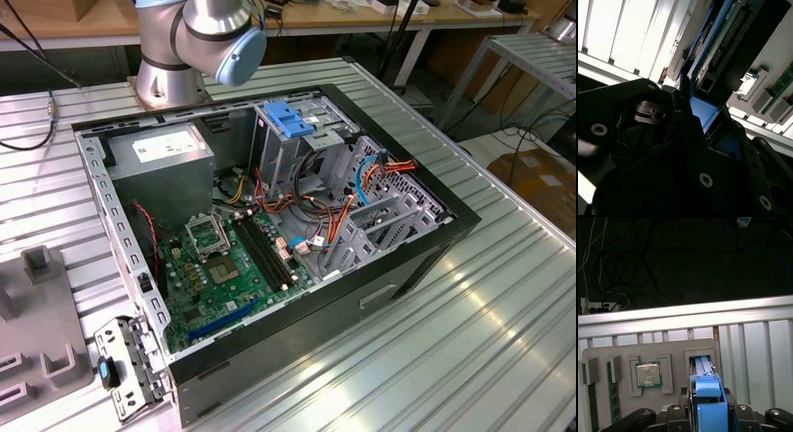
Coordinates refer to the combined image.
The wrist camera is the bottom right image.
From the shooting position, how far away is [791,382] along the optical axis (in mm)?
271

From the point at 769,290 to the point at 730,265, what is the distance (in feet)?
0.965

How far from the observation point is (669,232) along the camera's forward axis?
1.113 metres

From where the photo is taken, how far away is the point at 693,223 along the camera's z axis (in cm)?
110.4

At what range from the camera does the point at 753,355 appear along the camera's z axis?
274 mm

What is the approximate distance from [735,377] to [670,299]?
0.891m

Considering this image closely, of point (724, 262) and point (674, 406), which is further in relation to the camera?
point (724, 262)

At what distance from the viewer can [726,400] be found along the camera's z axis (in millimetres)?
121

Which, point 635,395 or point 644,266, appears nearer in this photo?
point 635,395

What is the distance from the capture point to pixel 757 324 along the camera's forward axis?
0.898 feet

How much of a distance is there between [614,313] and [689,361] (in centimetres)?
14.3

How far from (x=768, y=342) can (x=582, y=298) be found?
1.145 m

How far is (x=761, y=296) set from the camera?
1096 mm

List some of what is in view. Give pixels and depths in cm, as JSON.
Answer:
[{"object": "grey holder plate", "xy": [671, 347], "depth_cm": 27.2}, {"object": "memory stick", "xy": [613, 398], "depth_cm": 25.7}, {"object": "disk", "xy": [704, 371], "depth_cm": 17.3}, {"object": "processor chip", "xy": [647, 374], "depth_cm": 26.1}]

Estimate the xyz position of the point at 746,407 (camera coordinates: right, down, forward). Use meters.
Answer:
(0.038, 0.052, 0.107)

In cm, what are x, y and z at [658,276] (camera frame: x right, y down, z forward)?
(-17.1, -30.0, 112.0)

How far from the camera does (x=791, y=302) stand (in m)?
0.270

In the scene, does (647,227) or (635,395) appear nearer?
(635,395)
